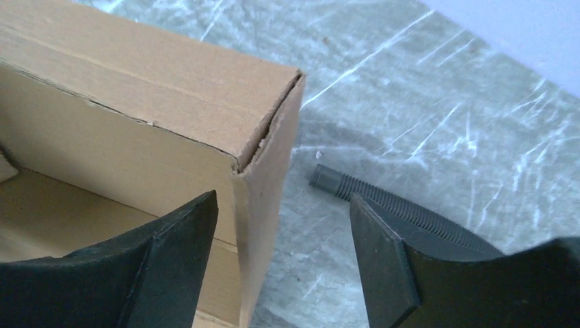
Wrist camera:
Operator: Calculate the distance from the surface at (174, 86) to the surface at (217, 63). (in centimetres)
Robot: 2 cm.
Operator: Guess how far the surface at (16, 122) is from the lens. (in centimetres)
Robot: 22 cm.
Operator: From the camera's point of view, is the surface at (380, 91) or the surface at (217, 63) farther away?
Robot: The surface at (380, 91).
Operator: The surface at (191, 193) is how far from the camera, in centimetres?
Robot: 22 cm.
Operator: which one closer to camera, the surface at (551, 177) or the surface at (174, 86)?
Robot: The surface at (174, 86).
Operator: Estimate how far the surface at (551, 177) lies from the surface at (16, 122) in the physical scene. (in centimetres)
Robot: 51 cm.
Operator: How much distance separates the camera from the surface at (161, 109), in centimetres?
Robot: 12 cm.
